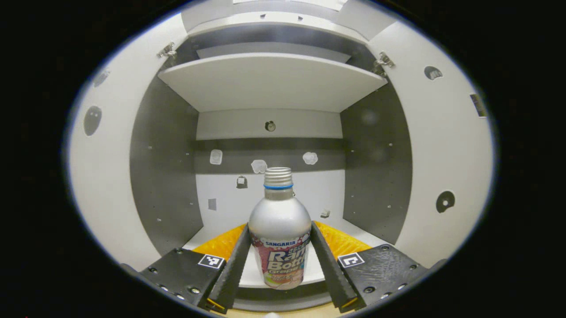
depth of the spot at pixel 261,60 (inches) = 7.7
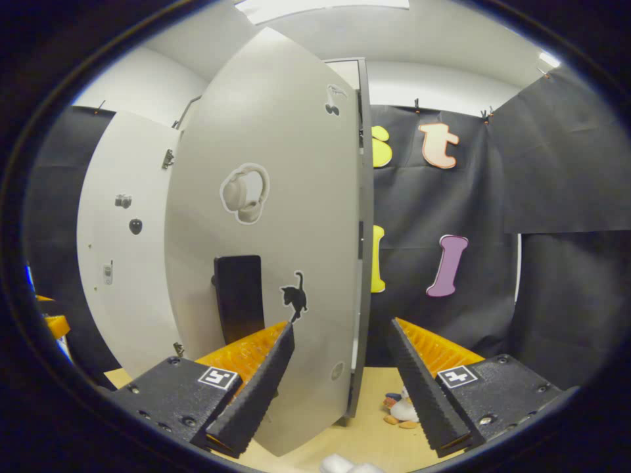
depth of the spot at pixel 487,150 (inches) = 25.1
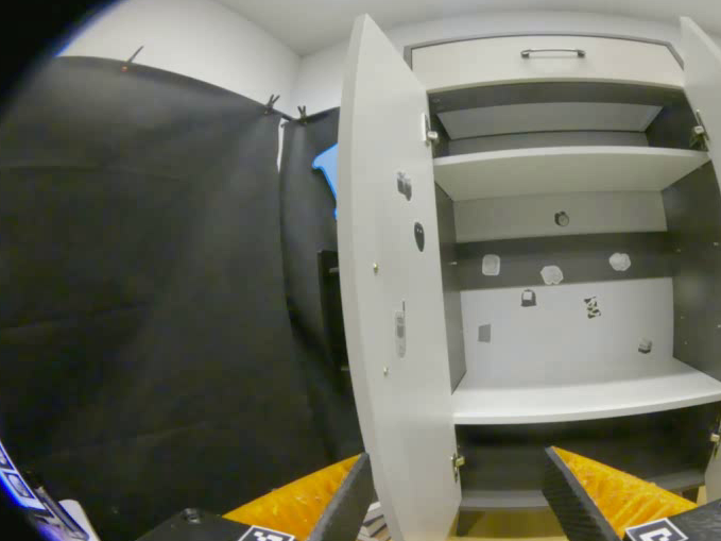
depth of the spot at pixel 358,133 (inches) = 10.9
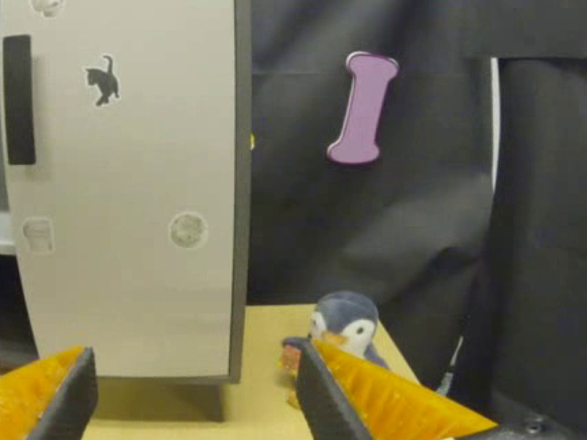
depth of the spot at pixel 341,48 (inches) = 35.4
